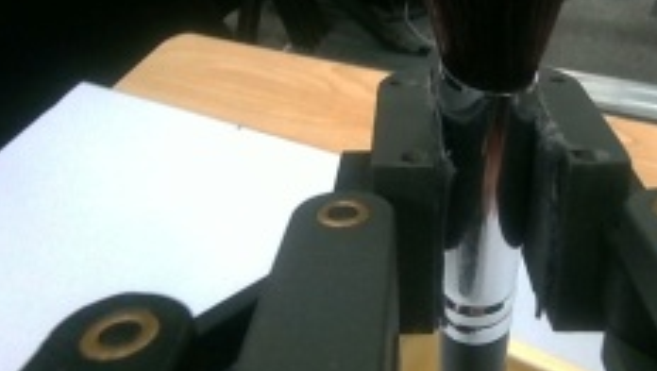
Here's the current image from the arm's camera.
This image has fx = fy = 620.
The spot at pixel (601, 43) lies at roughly 134.6 centimeters from the camera.
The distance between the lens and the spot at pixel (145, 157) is 48.4 centimeters.
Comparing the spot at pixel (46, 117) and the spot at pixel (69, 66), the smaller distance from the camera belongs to the spot at pixel (46, 117).
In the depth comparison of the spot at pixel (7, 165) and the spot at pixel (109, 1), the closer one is the spot at pixel (7, 165).
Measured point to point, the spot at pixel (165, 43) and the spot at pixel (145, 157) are 18.3 centimeters apart.
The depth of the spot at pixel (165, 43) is 62.3 centimeters.
